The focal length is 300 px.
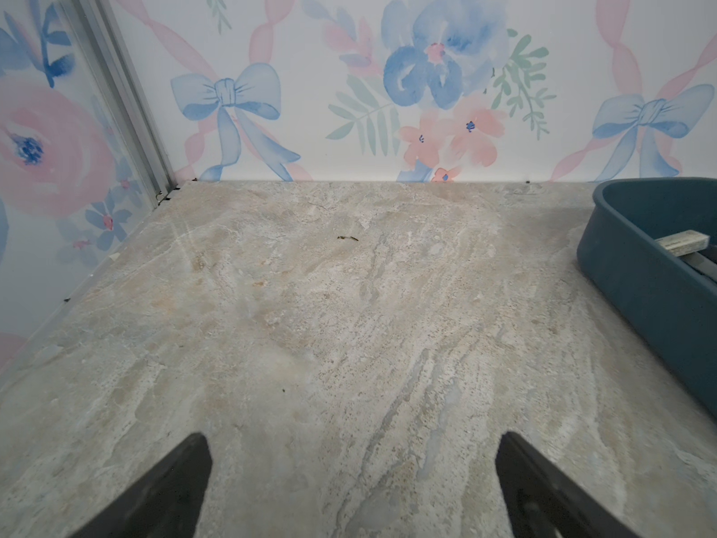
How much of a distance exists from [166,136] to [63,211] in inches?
6.75

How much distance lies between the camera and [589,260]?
0.901 ft

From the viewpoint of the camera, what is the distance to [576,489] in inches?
2.72

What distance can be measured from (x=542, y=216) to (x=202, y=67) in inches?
17.81

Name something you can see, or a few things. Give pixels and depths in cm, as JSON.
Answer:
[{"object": "box", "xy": [677, 326], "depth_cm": 20.0}]

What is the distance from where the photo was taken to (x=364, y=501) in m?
0.158

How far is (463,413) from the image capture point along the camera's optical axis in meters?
0.192

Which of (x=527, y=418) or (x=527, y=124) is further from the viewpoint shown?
(x=527, y=124)

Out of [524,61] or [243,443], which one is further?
[524,61]

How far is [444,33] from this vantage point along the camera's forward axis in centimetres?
36.4

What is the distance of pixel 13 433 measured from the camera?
0.183m

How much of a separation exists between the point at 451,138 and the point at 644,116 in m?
0.259

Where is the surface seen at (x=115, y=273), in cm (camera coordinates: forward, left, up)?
(29.1, 23.6, -0.4)

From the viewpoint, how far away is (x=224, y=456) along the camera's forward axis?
173mm

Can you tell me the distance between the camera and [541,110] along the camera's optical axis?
0.412m

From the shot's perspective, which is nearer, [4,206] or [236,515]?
[236,515]

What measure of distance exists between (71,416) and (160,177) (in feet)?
1.124

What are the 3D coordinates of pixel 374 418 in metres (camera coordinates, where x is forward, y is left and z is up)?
(0.189, -0.010, -0.088)
